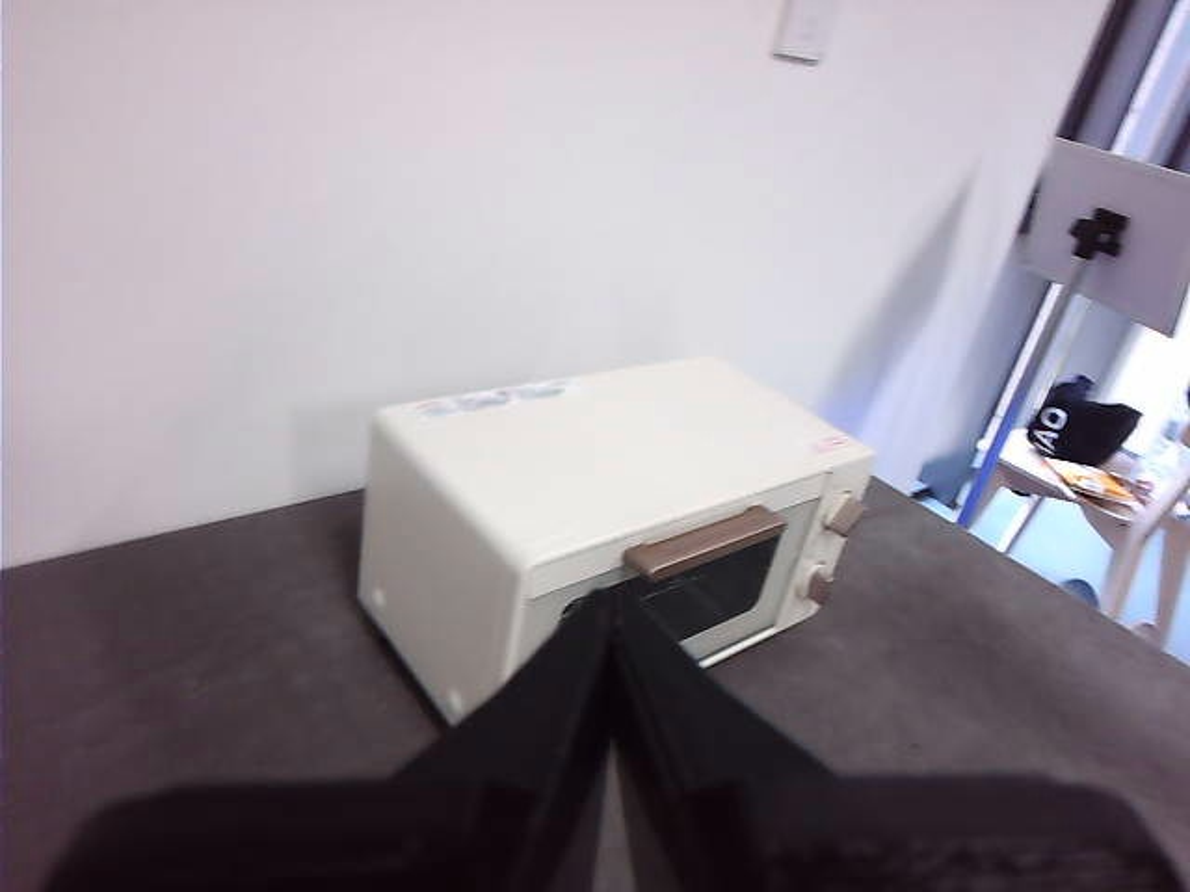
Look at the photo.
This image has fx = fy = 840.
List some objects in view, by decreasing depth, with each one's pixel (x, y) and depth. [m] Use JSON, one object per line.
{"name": "black bag", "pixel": [1070, 426], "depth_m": 1.985}
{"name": "wooden chair", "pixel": [1021, 469], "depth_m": 1.977}
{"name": "white board on stand", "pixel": [1148, 283], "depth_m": 1.162}
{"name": "white toaster oven", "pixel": [488, 515], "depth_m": 0.525}

